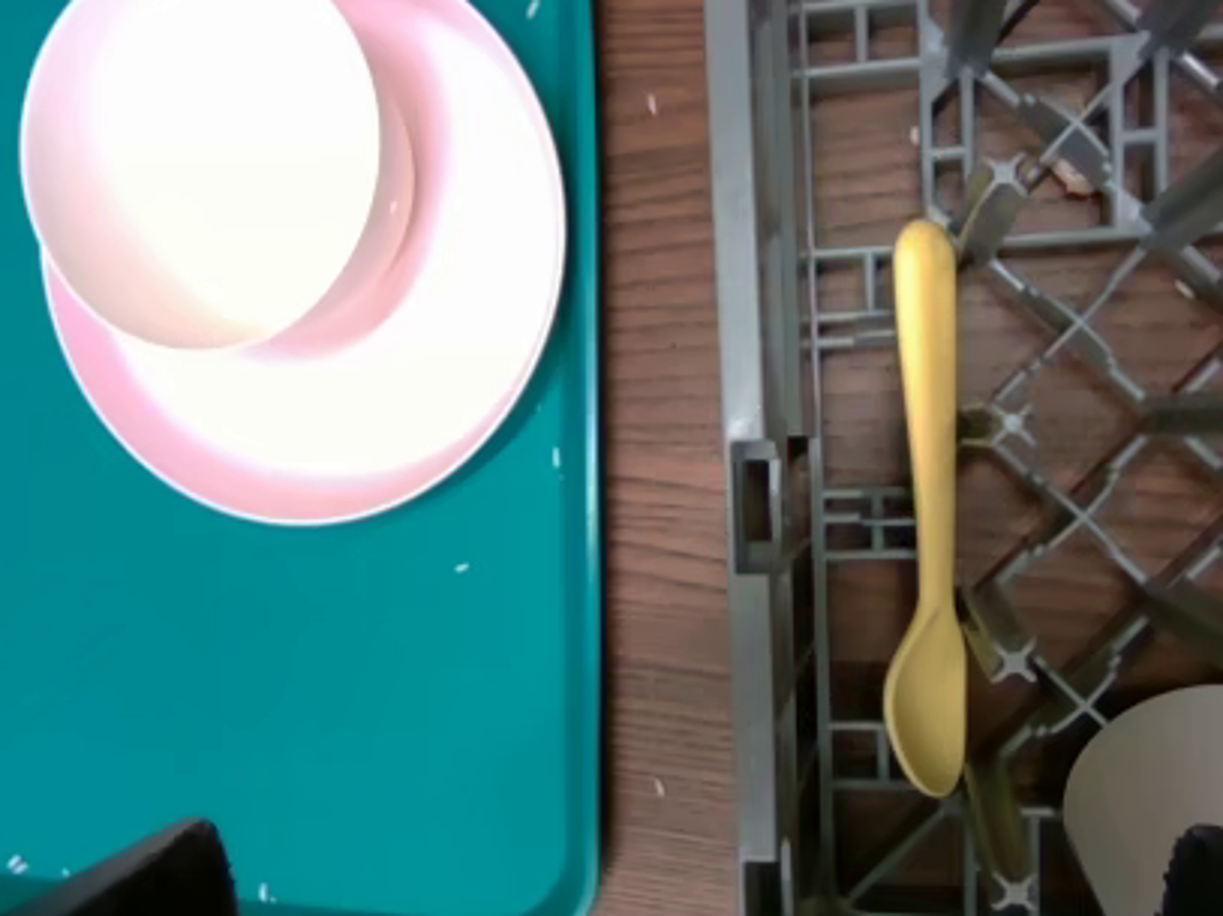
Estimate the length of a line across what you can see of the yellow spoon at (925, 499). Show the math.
Real size ≈ 14.8 cm
Edge pixels: (925, 220), (925, 794)
Size in pixels = 794 - 220 = 574 px
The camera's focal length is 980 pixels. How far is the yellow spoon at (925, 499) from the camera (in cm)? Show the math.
Depth = focal length × real size / size in pixels = 980 × 14.8 / 574 = 25.3 cm
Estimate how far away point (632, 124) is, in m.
0.309
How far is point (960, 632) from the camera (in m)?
0.273
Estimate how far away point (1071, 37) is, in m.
0.274
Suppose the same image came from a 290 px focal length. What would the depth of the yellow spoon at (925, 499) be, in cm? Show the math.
Depth = focal length × real size / size in pixels = 290 × 14.8 / 574 = 7.5 cm
